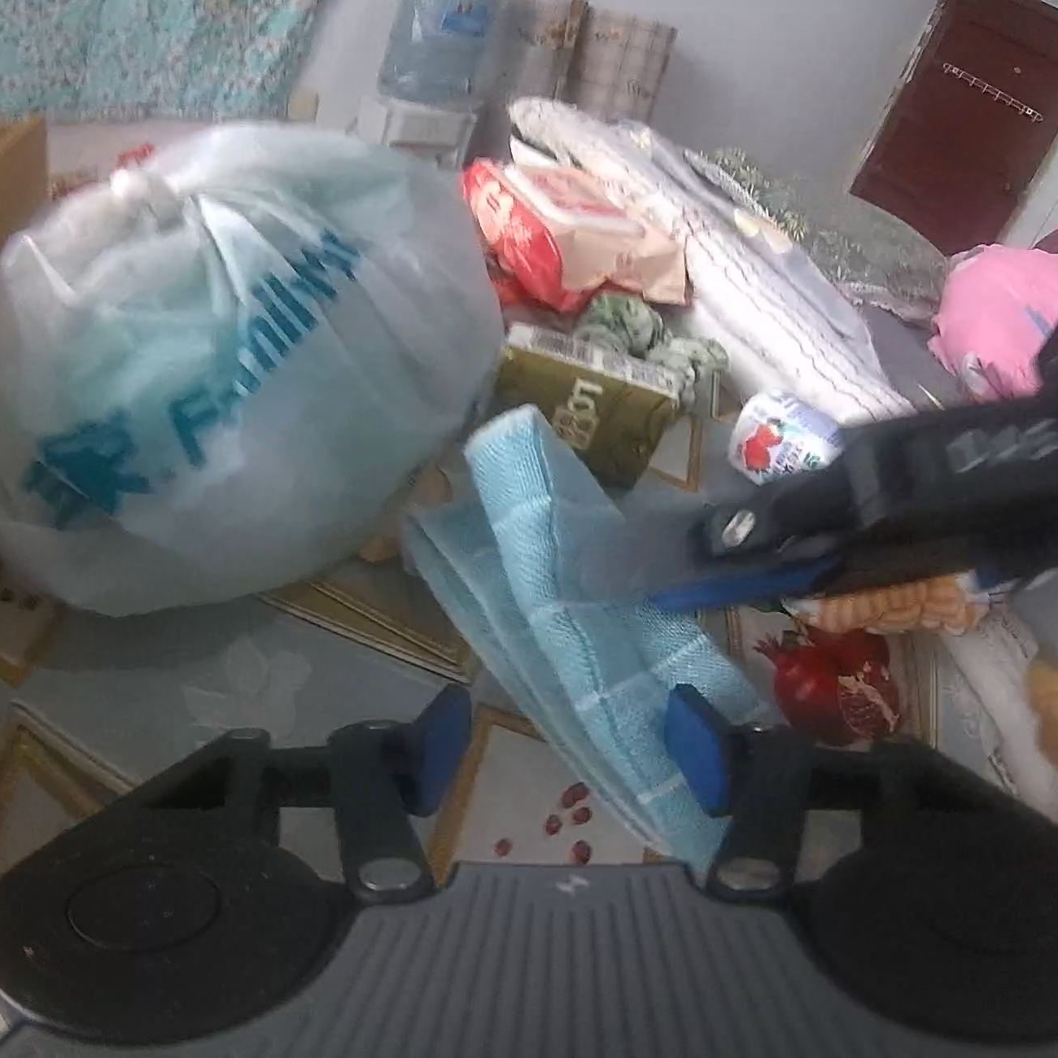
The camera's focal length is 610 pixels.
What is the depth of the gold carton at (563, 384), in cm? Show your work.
Actual size: about 7.4 cm
Opposite edges: (504, 350), (658, 441)
Apparent size = sqrt((658 - 504)^2 + (441 - 350)^2) = 179 px
Depth = focal length * actual size / apparent size = 610 * 7.4 / 179 = 25.2 cm
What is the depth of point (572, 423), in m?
0.243
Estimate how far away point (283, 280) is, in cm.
14.8
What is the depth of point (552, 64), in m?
1.277
